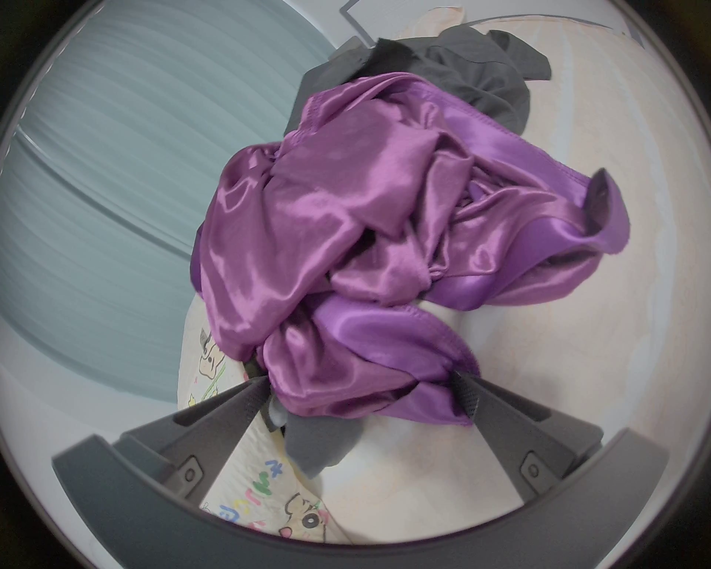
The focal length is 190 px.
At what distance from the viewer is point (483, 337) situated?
0.072 metres

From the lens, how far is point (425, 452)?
0.062 metres

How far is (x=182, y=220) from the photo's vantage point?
0.876 m

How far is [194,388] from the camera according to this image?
0.130 meters

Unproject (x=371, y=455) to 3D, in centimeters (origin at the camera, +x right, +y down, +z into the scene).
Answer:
(0.8, 8.3, 7.4)

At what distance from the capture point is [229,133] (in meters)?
0.810

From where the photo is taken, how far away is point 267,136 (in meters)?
0.944

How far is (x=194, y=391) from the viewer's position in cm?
12.8

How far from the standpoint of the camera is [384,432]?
0.078 metres

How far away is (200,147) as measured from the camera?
757mm

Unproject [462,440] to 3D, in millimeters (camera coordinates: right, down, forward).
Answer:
(43, 62, 57)
